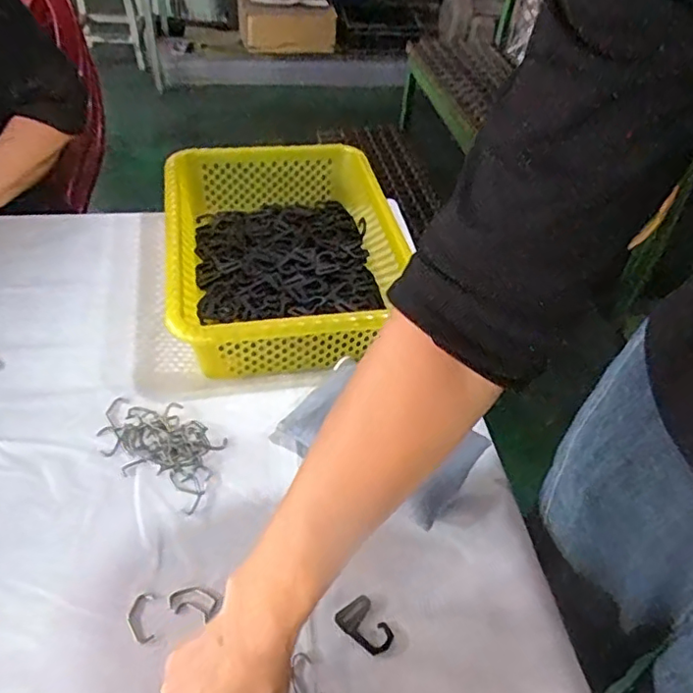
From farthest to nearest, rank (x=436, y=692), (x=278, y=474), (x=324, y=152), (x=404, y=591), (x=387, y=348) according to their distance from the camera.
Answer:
(x=324, y=152) > (x=278, y=474) > (x=404, y=591) > (x=436, y=692) > (x=387, y=348)

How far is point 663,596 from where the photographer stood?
0.411 metres

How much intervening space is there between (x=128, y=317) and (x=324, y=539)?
43.7 cm

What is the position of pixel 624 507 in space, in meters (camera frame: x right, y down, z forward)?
(0.195, 0.113, 0.406)

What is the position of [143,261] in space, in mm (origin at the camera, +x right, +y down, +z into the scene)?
(-251, -105, 730)

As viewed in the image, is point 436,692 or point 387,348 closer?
point 387,348

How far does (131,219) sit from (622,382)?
63.8 centimetres

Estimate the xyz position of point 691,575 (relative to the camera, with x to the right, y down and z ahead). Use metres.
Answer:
(0.225, 0.150, 0.377)

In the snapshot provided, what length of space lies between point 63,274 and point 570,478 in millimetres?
589

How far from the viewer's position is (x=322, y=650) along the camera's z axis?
41.4 cm

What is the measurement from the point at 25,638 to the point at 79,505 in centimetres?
10.6

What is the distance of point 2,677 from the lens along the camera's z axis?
0.391 meters

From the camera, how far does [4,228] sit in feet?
2.451

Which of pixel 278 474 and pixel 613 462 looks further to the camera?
pixel 278 474

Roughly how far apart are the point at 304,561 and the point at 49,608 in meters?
0.237

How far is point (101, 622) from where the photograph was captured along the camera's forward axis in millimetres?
419

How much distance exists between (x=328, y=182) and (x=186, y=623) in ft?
1.912

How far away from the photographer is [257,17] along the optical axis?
2.382 metres

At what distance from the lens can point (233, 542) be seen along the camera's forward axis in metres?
0.473

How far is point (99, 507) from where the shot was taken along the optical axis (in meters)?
0.485

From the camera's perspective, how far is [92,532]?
0.467 m

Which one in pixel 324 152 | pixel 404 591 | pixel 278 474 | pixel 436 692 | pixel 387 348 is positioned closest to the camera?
pixel 387 348

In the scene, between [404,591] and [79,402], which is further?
[79,402]
